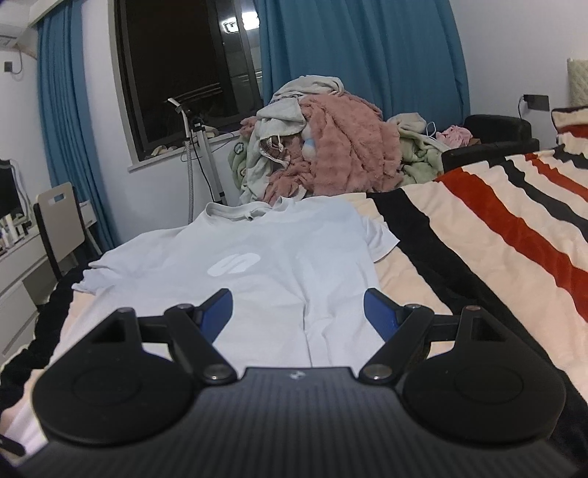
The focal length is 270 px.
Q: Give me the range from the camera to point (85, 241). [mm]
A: 1253 millimeters.
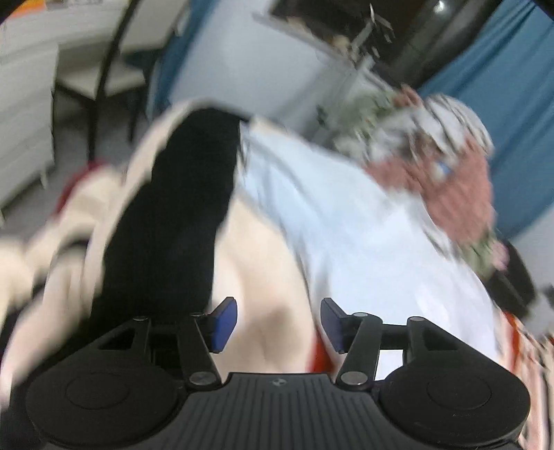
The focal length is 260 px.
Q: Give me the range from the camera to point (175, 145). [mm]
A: 274 millimeters.
